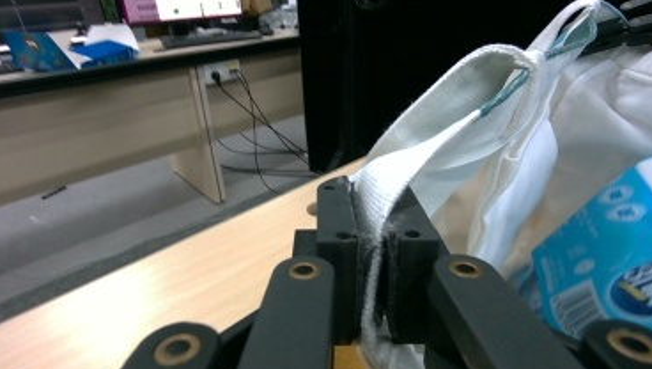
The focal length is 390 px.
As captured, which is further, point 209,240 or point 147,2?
point 147,2

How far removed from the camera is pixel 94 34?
1413mm

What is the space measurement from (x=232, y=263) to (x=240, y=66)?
1.36 m

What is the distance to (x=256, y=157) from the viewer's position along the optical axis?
241.0 cm

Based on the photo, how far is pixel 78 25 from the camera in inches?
62.60

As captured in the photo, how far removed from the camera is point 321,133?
5.595 ft

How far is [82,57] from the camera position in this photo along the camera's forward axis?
47.32 inches

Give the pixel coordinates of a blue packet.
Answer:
(608, 261)

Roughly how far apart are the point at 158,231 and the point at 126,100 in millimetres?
605

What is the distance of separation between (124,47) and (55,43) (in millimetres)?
242

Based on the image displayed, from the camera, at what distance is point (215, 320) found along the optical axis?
432 millimetres

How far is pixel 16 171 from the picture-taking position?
132.8cm

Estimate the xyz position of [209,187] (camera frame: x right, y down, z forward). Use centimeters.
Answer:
(-57.7, 1.3, 192.1)

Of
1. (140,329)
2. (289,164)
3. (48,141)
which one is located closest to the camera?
(140,329)

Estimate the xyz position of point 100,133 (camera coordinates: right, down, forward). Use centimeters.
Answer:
(-85.8, -19.2, 146.1)

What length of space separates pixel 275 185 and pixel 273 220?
59.00 inches

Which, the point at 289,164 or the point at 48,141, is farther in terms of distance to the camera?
the point at 289,164

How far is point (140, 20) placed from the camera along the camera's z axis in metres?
1.69
